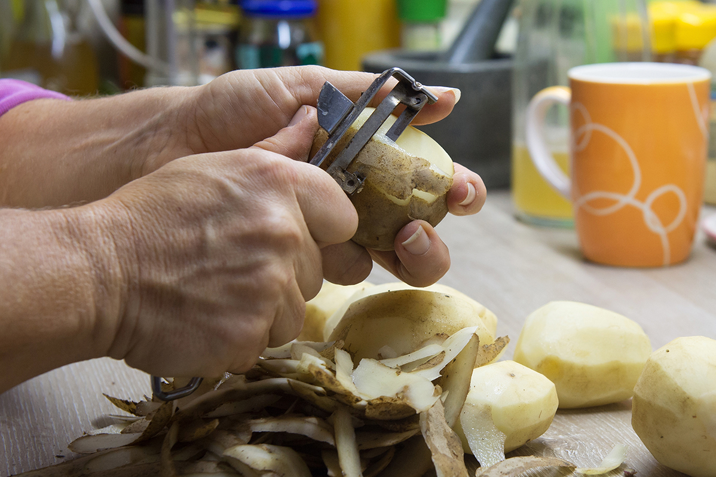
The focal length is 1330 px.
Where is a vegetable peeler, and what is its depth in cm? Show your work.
Position in the image: (342, 158)
Edge pixels: (161, 398), (401, 70)
Apparent size = √((401 − 161)² + (398 − 70)²) = 406 px
Actual size ≈ 15.6 cm
Depth = focal length × actual size / apparent size = 1330 × 15.6 / 406 = 51.1 cm
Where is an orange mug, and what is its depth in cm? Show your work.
Position in the image: (629, 159)
Edge pixels: (620, 62), (640, 264)
Apparent size = √((640 − 620)² + (264 − 62)²) = 203 px
Actual size ≈ 12.0 cm
Depth = focal length × actual size / apparent size = 1330 × 12.0 / 203 = 78.6 cm
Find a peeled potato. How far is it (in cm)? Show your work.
Position in the image: (404, 323)
Edge pixels: (327, 336), (477, 315)
Apparent size = √((477 − 327)² + (336 − 315)²) = 151 px
Actual size ≈ 6.4 cm
Depth = focal length × actual size / apparent size = 1330 × 6.4 / 151 = 56.4 cm
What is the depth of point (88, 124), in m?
0.638
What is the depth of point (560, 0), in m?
0.898
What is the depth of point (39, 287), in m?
0.450
